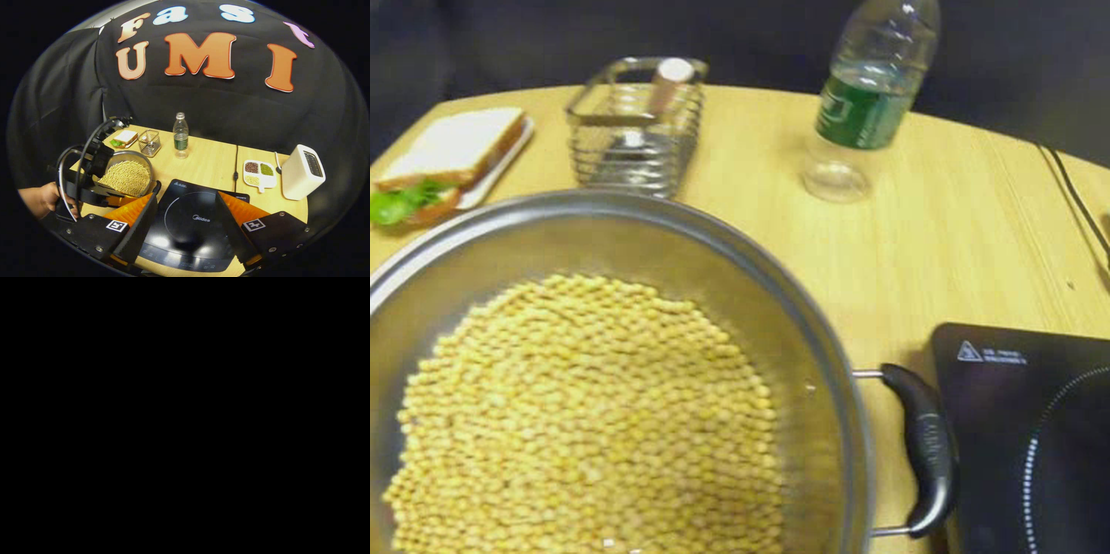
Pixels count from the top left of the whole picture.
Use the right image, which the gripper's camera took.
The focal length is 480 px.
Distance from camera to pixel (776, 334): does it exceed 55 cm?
no
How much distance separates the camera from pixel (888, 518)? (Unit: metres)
0.189 m
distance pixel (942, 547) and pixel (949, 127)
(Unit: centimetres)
45.3 cm
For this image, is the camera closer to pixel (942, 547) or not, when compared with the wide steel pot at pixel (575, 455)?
yes
